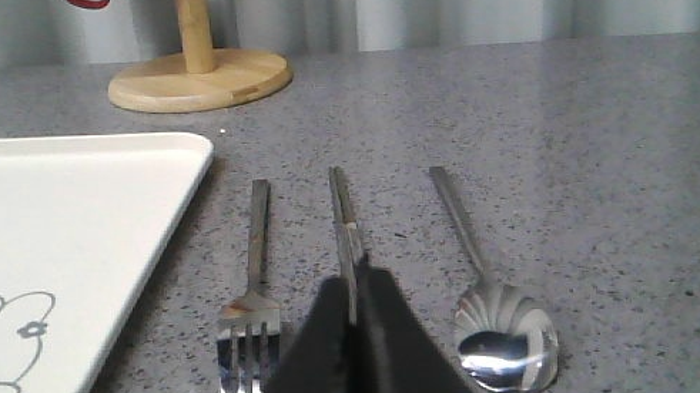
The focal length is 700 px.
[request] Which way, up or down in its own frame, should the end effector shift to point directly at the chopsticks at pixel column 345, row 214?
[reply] down
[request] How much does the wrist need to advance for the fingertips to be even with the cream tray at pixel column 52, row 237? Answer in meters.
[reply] 0.215 meters
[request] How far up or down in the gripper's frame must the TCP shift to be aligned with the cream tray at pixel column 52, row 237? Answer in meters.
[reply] 0.103 meters down
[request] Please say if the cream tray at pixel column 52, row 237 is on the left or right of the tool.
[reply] left
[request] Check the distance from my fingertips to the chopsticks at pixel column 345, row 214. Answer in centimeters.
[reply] 24.5 centimeters
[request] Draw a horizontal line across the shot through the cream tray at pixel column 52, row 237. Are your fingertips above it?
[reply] no
